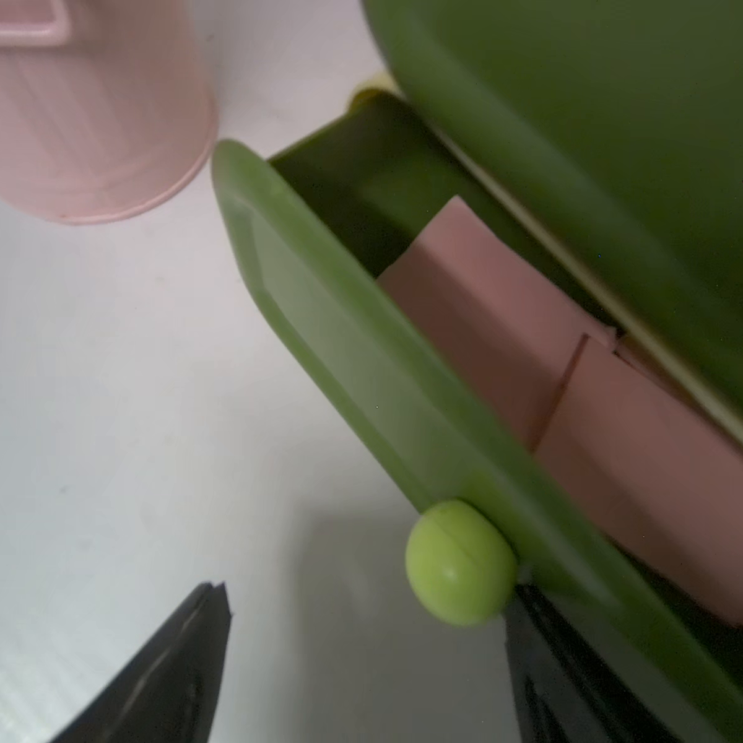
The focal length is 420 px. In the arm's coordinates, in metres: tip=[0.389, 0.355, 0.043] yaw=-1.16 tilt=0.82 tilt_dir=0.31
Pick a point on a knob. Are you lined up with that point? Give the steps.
Knob: pixel (459, 563)
Going straight down, the gripper lands at: (347, 590)
Offset right in the image ≈ 0.016 m
Offset up in the image ≈ 0.010 m
Image right, in the arm's axes = (cos(yaw), sin(yaw)) = (cos(-1.16), sin(-1.16)) = (0.399, -0.917)
Image up, in the arm's axes = (-sin(yaw), cos(yaw)) = (0.917, 0.399)
Move = offset right × image right + offset up × image up = 0.016 × (0.399, -0.917) + 0.010 × (0.917, 0.399) = (0.016, -0.011) m
New position = tip + move = (0.389, 0.355) + (0.016, -0.011) = (0.405, 0.344) m
Distance to move = √(0.016² + (-0.011)²) = 0.019 m
Lined up (within 0.02 m)? 0.019 < 0.02, so yes
